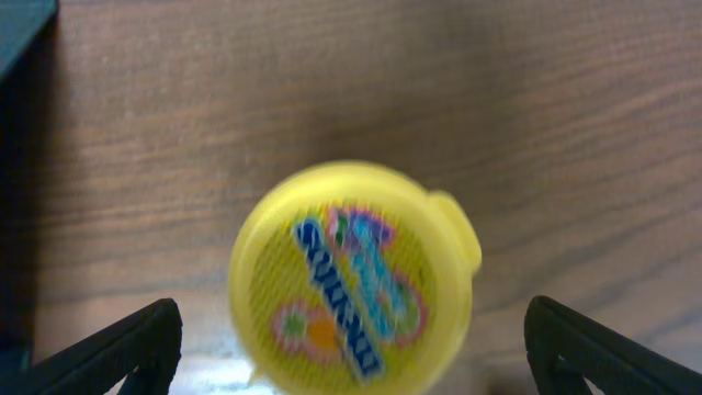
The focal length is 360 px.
Q: distance camera the container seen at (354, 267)
In cm, please.
A: 7.4
Q: From the jaws, how far left or right is the container (cm)? Count right as positive.
A: 0.2
Q: What vertical offset, in the gripper frame, lies between the container and the gripper's approach axis (cm)? Positive means up.
A: 2.7
